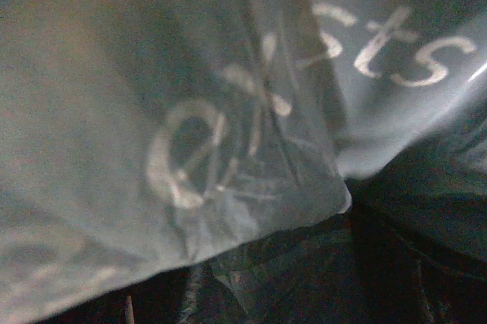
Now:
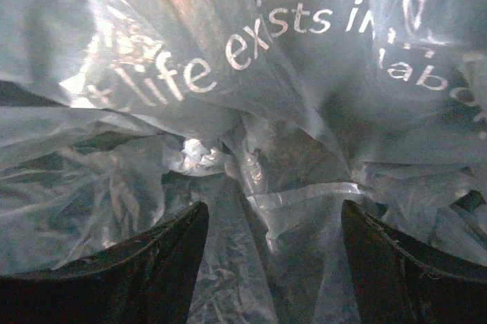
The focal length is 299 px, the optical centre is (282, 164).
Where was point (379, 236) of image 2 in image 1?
on the gripper
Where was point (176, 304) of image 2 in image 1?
on the gripper
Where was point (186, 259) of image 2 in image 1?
on the gripper
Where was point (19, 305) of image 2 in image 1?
on the gripper
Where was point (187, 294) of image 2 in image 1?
on the gripper
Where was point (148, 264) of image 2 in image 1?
on the gripper
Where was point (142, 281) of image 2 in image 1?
on the gripper
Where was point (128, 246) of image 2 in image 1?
on the gripper
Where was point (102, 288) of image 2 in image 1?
on the gripper
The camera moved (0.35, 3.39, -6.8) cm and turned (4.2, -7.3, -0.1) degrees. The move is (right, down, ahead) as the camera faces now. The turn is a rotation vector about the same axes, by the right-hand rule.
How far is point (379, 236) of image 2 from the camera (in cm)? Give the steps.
Same point in image 1: it moves with the camera, so can't triangulate
Depth ≈ 9.6 cm
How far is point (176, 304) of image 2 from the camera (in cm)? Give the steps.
Same point in image 1: it moves with the camera, so can't triangulate
Depth ≈ 10.2 cm
